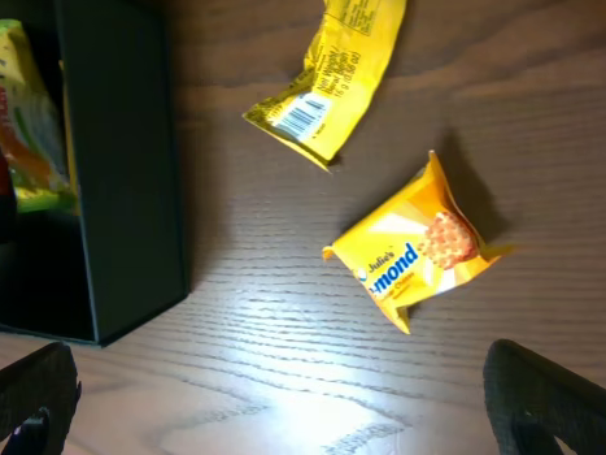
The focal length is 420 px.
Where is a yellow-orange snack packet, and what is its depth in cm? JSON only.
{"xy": [414, 252], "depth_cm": 19.9}
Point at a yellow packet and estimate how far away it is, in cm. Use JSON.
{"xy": [20, 108], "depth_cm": 26.0}
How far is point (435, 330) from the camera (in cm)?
22.7
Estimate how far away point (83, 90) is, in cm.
20.2
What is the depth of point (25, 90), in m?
0.260
